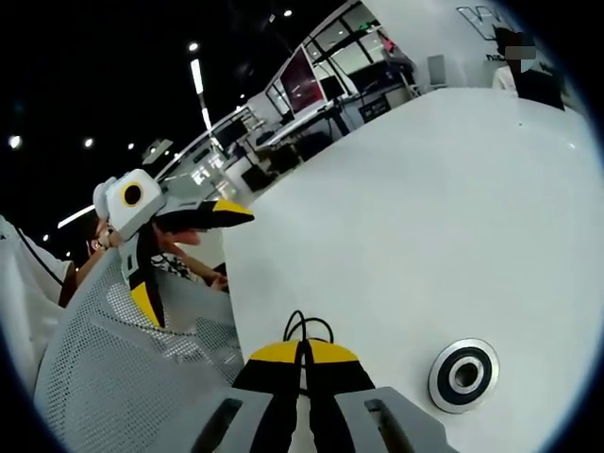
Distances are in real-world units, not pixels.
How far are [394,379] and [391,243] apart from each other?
0.389ft

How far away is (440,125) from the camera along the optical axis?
0.297 m

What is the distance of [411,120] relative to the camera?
15.45 inches

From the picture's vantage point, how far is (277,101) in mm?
4303

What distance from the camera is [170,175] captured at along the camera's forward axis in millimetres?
4231

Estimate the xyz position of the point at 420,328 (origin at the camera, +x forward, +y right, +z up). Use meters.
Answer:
(0.106, 0.077, -0.058)

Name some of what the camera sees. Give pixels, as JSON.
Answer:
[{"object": "bare wheel", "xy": [462, 376]}]

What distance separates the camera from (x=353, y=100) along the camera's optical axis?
155.1cm

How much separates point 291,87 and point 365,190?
68.7cm

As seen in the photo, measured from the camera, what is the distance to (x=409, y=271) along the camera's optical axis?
0.468 feet

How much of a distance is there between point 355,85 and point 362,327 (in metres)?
3.712

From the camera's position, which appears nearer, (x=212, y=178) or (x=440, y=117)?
(x=440, y=117)

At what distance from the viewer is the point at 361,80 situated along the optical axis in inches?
88.99

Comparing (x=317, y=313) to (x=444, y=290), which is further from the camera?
(x=317, y=313)

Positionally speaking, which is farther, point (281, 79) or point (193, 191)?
point (193, 191)

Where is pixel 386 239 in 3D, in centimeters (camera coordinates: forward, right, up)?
(18.0, 7.9, 0.2)

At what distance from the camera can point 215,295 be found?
0.263 metres

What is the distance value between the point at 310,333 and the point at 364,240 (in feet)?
0.345
